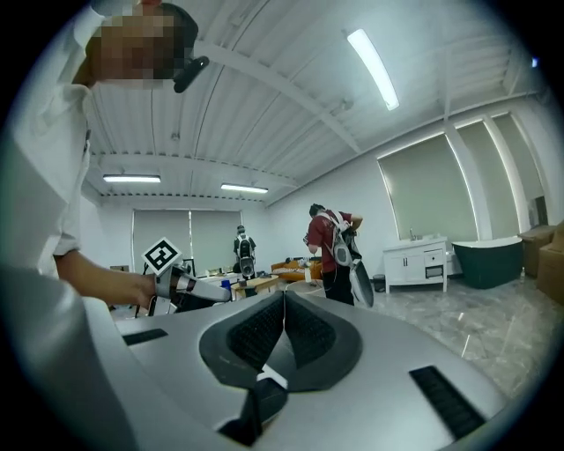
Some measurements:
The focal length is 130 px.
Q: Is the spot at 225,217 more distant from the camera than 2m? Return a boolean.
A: true
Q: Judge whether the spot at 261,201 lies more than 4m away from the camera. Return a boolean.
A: true
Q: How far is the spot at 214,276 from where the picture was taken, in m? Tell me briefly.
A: Estimated at 3.83m.
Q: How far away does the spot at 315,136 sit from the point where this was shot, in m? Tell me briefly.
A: It's 2.16m away.
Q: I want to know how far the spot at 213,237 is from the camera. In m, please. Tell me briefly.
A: Somewhere near 4.15m.
